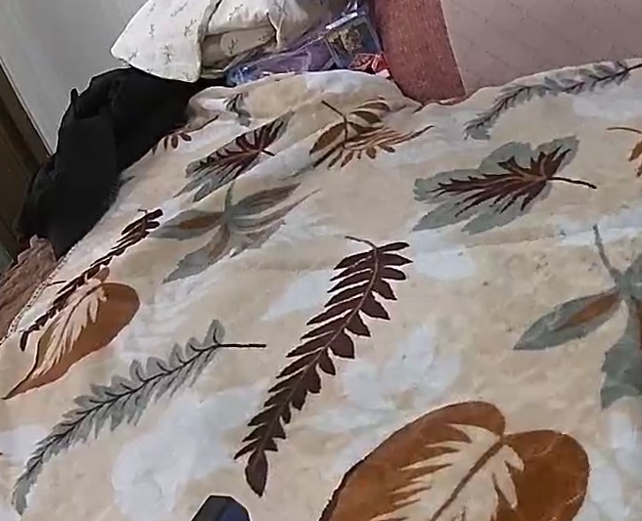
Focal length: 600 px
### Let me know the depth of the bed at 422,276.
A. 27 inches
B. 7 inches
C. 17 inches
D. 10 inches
C

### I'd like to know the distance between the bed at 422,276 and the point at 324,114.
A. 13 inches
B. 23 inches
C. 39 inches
A

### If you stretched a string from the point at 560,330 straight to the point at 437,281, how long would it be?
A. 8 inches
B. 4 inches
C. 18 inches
B

